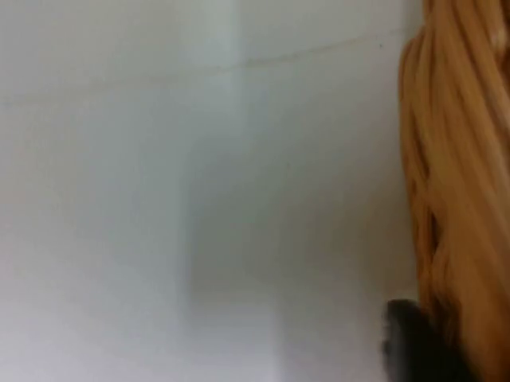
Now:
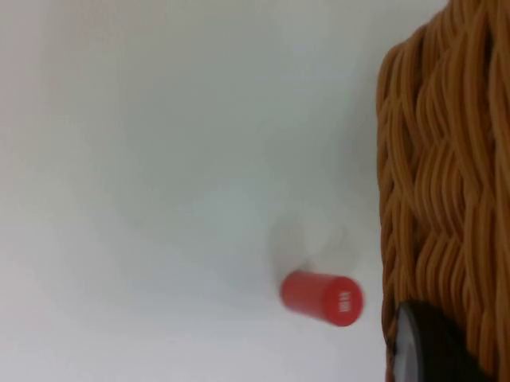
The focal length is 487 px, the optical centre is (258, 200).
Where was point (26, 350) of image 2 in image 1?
out of view
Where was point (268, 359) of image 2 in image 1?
out of view
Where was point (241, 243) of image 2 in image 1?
out of view
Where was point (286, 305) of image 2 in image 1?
out of view
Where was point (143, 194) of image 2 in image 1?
out of view
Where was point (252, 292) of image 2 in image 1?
out of view
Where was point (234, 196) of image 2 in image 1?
out of view
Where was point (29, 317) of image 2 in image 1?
out of view
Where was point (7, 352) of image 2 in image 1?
out of view
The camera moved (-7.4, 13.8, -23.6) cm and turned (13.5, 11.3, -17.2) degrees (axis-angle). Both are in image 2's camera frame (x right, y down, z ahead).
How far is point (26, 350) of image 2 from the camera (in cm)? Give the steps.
In image 1: out of view, so can't triangulate
Depth by eye ≈ 26.7 cm
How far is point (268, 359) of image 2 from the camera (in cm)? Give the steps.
In image 1: out of view, so can't triangulate
Depth by eye ≈ 32.2 cm
